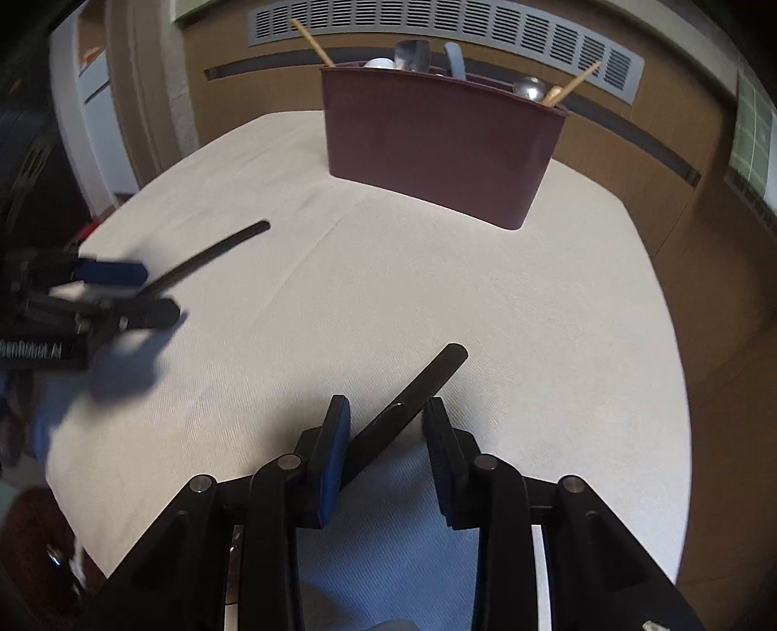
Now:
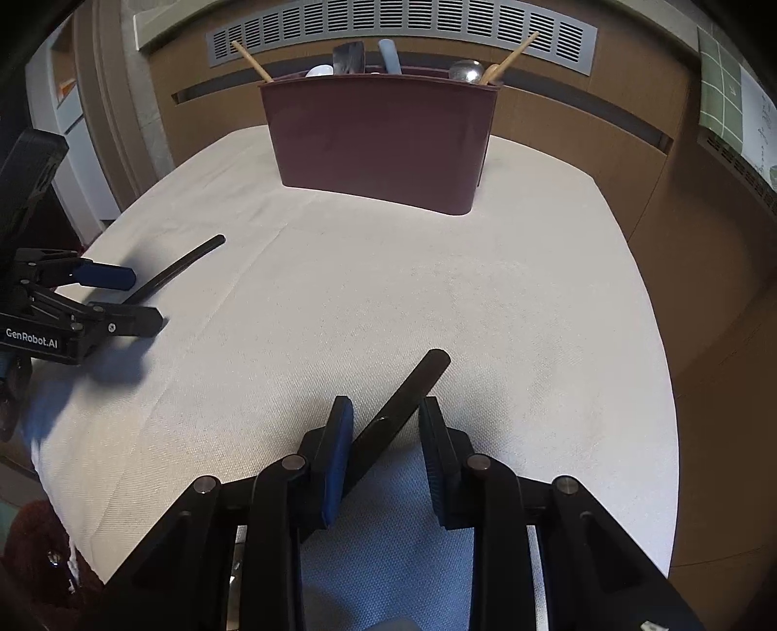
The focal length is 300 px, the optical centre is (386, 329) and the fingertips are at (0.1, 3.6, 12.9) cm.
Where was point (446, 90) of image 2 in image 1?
[514, 105]
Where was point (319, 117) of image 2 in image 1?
[382, 111]
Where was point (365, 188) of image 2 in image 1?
[421, 190]
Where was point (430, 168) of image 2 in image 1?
[491, 180]
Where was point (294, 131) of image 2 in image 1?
[352, 121]
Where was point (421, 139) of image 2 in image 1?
[486, 150]
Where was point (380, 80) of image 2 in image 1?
[448, 84]
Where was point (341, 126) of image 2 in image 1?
[404, 124]
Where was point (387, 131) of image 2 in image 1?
[452, 137]
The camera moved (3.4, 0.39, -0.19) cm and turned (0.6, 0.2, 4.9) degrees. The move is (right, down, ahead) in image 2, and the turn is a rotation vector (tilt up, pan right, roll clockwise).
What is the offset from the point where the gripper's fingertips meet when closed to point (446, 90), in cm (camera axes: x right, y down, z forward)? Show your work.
Match in image 1: (514, 105)
Lens distortion: too large to triangulate
Depth by eye ≈ 13.6 cm
Right of the camera ≈ 3.6 cm
Down from the camera ≈ -14.5 cm
From the fingertips = (right, down, depth) - fingertips = (3.6, -14.5, 13.6) - (0.1, 3.6, 12.9) = (3.5, -18.1, 0.7) cm
Between the fingers? no
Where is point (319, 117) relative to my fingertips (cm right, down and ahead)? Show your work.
Match in image 1: (382, 111)
Lens distortion: too large to triangulate
Depth by eye ≈ 17.9 cm
Right of the camera ≈ -5.1 cm
Down from the camera ≈ -15.9 cm
From the fingertips = (right, down, depth) - fingertips = (-5.1, -15.9, 17.9) - (0.1, 3.6, 12.9) = (-5.2, -19.5, 5.0) cm
Between the fingers? no
